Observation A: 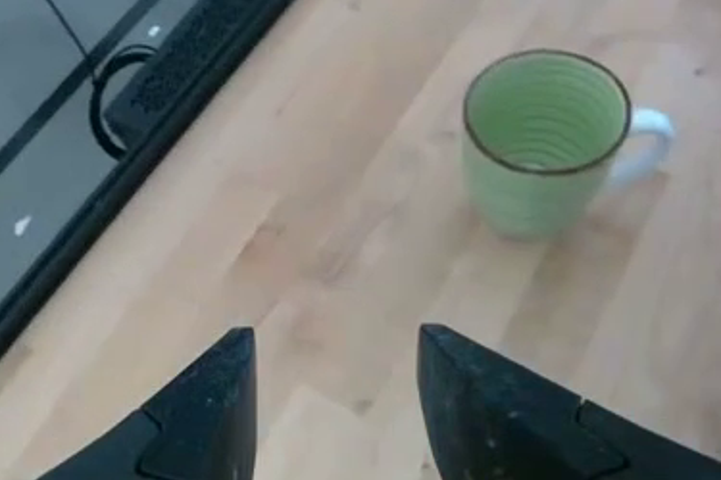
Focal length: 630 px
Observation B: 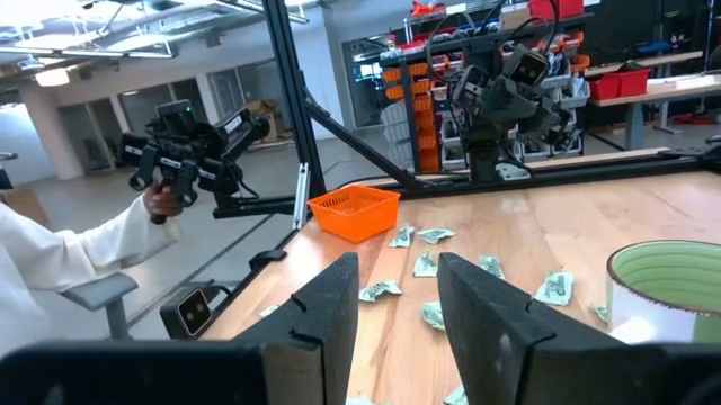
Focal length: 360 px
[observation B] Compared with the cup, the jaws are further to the left in the image.
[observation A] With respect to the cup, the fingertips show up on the left side of the frame.
